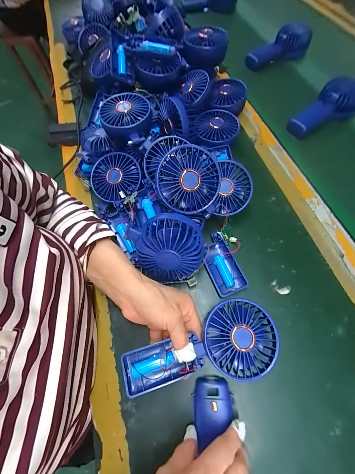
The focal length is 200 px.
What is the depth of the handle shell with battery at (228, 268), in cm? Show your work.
Edge pixels: (211, 234), (240, 291)
Physical size: about 9.6 cm
Size in pixels = sqrt((240 - 211)^2 + (291 - 234)^2) = 64 px
Depth = focal length * physical size / size in pixels = 200 * 9.6 / 64 = 30.0 cm
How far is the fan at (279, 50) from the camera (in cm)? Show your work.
Edge pixels: (253, 71), (309, 27)
Physical size: about 18.2 cm
Size in pixels = sqrt((309 - 253)^2 + (71 - 27)^2) = 71 px
Depth = focal length * physical size / size in pixels = 200 * 18.2 / 71 = 51.3 cm
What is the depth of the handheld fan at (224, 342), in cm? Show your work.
Edge pixels: (121, 359), (278, 335)
Physical size: about 19.3 cm
Size in pixels = sqrt((278 - 121)^2 + (359 - 335)^2) = 159 px
Depth = focal length * physical size / size in pixels = 200 * 19.3 / 159 = 24.3 cm
